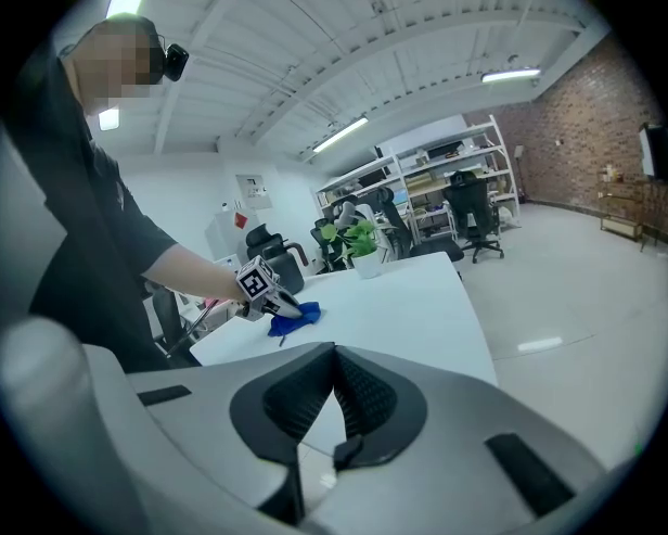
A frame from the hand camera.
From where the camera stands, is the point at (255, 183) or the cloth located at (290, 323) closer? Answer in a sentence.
That would be the cloth located at (290, 323).

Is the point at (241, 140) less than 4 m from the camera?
yes

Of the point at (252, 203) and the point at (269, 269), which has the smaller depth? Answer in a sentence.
The point at (269, 269) is nearer.

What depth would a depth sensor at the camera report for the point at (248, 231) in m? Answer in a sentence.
I'd estimate 1.7 m.

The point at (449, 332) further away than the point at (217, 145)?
no

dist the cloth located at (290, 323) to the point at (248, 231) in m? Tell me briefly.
1.6 m

